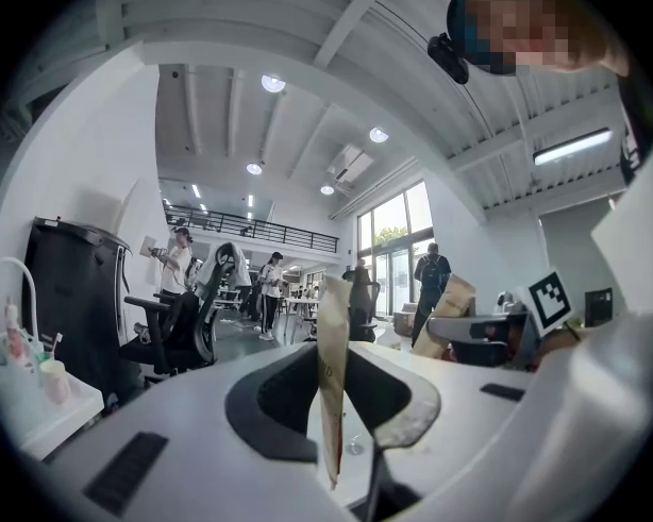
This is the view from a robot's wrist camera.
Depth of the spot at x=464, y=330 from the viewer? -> 0.14 m.
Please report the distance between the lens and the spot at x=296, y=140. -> 4.69 m.
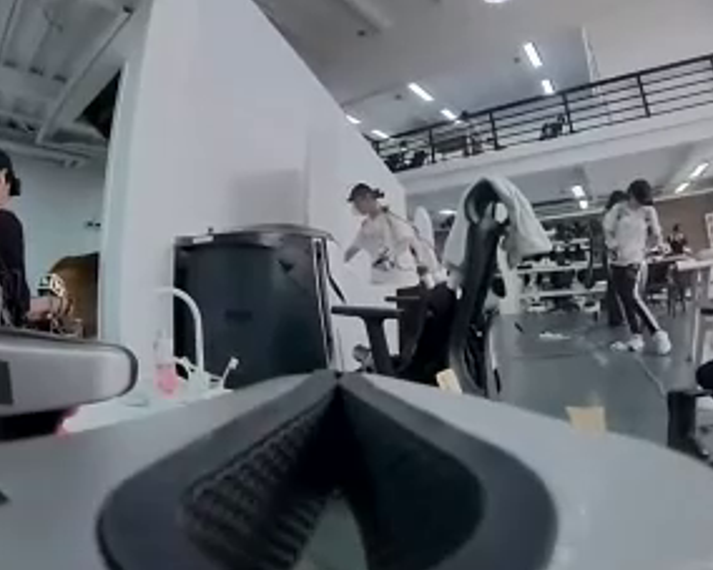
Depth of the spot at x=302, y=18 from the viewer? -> 5.77 m.
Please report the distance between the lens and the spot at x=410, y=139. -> 7.34 m.
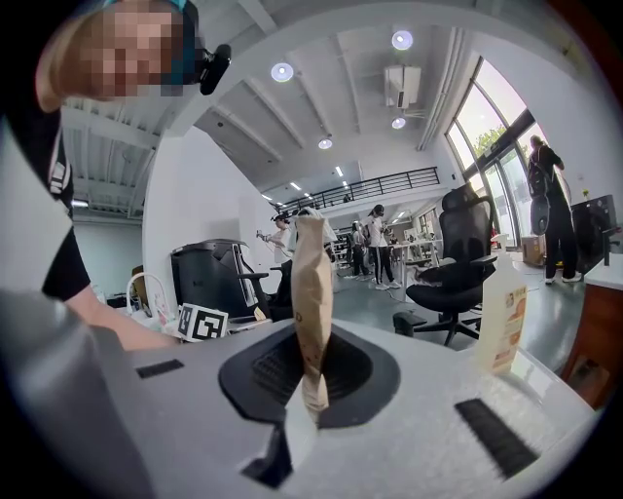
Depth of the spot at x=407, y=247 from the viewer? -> 1.66 m.
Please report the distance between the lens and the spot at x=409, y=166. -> 4.66 m.
